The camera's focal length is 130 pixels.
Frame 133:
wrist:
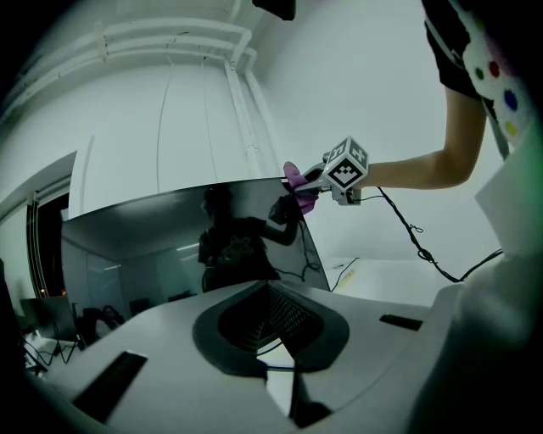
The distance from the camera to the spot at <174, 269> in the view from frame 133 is 194 millimetres.
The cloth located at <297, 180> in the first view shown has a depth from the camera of 347 millimetres.
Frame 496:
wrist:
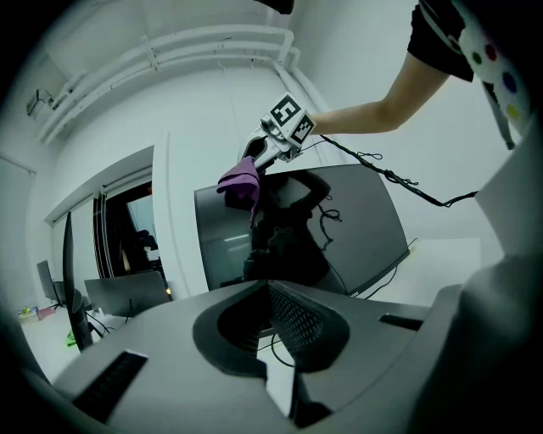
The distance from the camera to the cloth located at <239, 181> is 249 millimetres.
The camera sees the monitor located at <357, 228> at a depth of 319 millimetres.
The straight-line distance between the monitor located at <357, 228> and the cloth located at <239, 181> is 331 millimetres.
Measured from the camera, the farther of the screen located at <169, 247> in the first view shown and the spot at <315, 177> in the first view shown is the spot at <315, 177> in the first view shown.
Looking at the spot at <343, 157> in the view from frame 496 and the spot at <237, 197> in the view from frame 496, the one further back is the spot at <343, 157> in the view from frame 496.
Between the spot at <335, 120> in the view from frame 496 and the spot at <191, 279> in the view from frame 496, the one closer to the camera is the spot at <335, 120> in the view from frame 496.
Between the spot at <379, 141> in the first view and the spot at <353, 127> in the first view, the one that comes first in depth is the spot at <379, 141> in the first view.
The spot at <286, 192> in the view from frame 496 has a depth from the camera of 322 millimetres.
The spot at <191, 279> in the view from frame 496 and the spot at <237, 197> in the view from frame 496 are 581 millimetres apart.
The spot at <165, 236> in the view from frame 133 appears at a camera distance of 203 millimetres.
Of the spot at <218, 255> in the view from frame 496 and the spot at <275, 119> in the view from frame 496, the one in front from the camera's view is the spot at <275, 119> in the view from frame 496.
